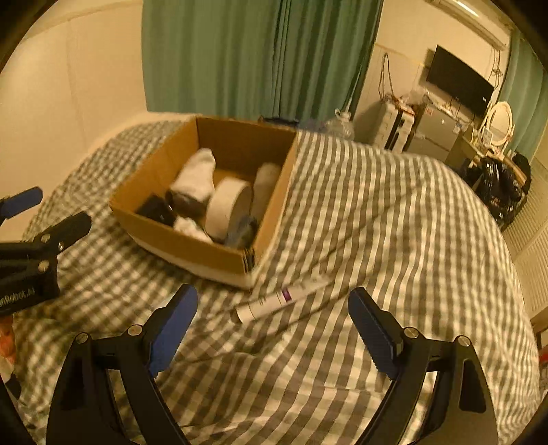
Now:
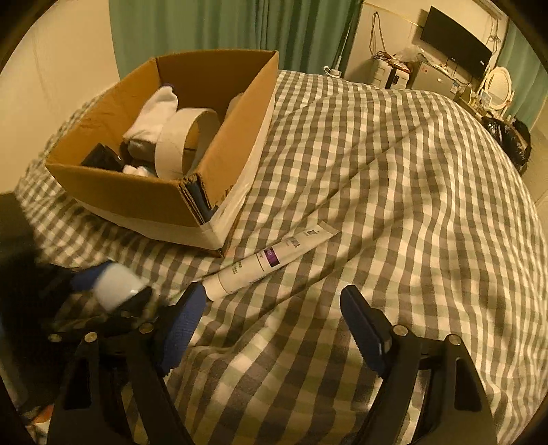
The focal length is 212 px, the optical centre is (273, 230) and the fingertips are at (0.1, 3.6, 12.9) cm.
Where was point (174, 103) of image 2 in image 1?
[212, 165]
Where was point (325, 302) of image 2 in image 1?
[321, 325]
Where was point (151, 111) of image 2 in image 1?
[194, 169]
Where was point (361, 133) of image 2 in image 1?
[358, 201]
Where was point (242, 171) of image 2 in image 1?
[271, 236]
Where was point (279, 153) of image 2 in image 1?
[294, 216]
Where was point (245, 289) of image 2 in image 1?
[267, 316]
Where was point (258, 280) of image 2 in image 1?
[277, 310]
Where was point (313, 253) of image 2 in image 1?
[315, 294]
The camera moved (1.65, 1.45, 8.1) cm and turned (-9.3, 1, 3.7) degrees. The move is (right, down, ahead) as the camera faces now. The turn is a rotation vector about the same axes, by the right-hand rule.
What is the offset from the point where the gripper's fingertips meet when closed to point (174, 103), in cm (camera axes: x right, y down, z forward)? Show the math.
Match in image 1: (212, 165)
Lens distortion: too large to triangulate
Estimated depth ≈ 21.6 cm
Right of the camera ≈ -13.0 cm
Down from the camera ≈ -16.5 cm
From the fingertips = (right, down, depth) − fingertips = (-13.0, -16.5, 21.6) − (0.1, 3.6, 12.9) = (-13.1, -20.1, 8.7) cm
Would closing now pinch that exact spot? no
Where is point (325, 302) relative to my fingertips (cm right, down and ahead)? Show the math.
Match in image 1: (321, 325)
Lens distortion: too large to triangulate
Estimated depth ≈ 13.3 cm
Right of the camera ≈ 3.4 cm
Down from the camera ≈ 4.8 cm
From the fingertips = (right, down, depth) − fingertips = (3.4, 4.8, 13.3) − (0.1, 3.6, 12.9) = (3.3, 1.2, 0.4) cm
Would closing now pinch that exact spot? maybe
